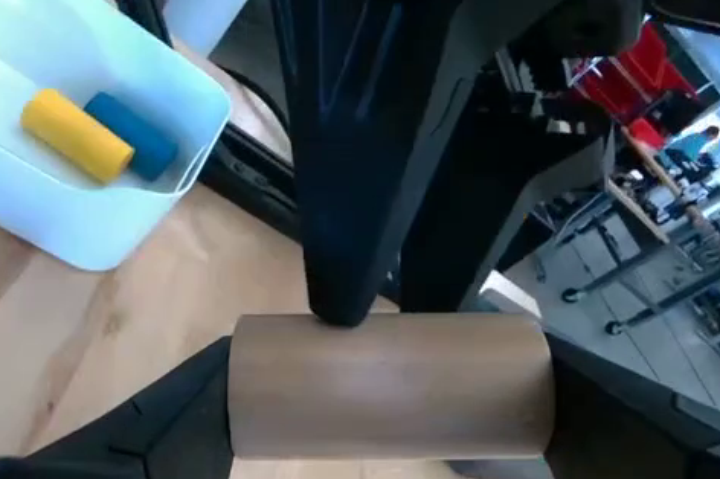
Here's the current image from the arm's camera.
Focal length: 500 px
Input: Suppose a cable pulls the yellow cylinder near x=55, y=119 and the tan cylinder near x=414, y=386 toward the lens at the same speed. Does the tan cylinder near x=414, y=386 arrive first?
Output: Yes
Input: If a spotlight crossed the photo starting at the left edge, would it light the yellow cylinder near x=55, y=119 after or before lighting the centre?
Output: Before
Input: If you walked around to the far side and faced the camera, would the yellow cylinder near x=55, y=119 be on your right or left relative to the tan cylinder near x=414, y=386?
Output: Right
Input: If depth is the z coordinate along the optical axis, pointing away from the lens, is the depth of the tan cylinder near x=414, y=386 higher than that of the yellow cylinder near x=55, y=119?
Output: No
